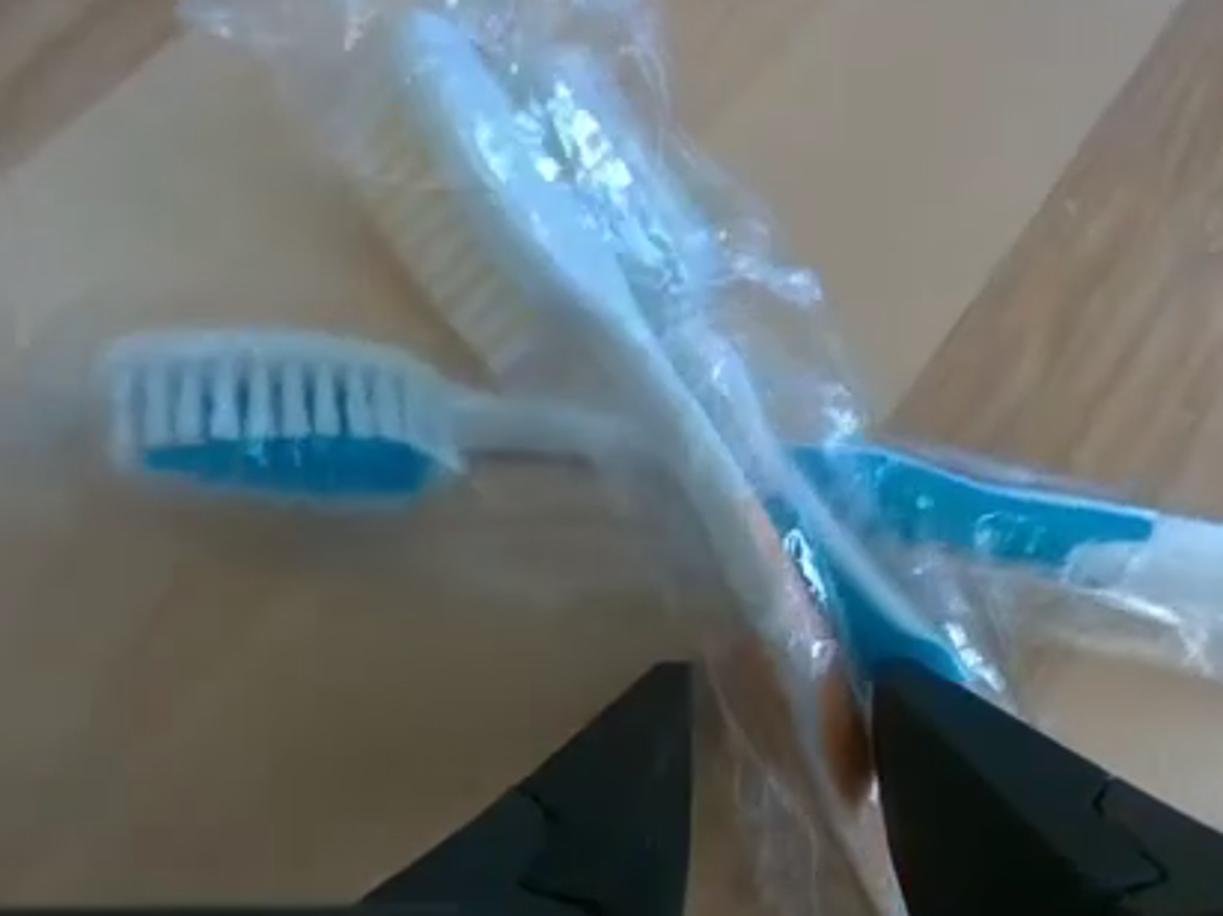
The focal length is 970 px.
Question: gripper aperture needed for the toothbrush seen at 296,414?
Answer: 1.7 cm

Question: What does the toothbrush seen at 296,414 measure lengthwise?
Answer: 5.0 cm

